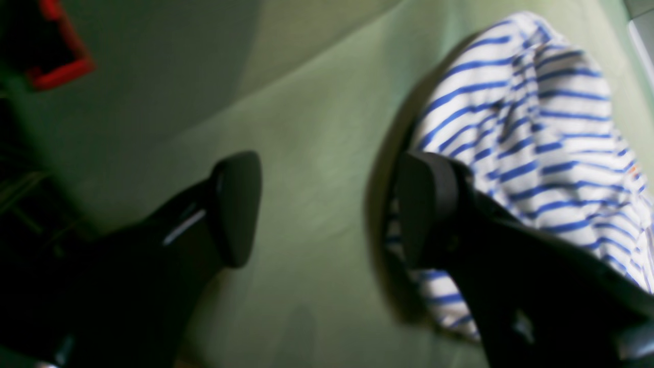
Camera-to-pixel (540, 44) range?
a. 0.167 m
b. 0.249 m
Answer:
b
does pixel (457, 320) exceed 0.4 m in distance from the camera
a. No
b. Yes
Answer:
a
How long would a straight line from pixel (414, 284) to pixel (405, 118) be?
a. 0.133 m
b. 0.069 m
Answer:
a
